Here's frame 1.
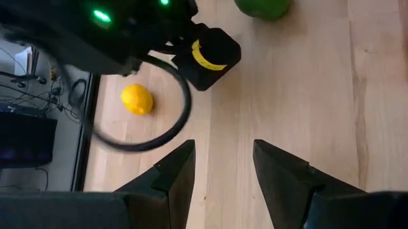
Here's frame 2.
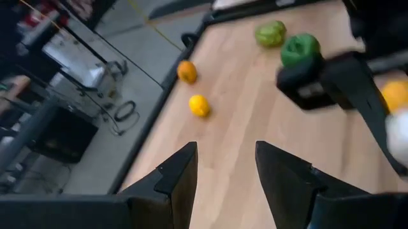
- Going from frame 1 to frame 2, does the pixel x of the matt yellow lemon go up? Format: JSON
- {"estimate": "yes"}
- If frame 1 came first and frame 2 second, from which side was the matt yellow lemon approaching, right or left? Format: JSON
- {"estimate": "left"}
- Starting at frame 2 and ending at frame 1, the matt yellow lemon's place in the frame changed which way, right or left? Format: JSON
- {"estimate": "left"}
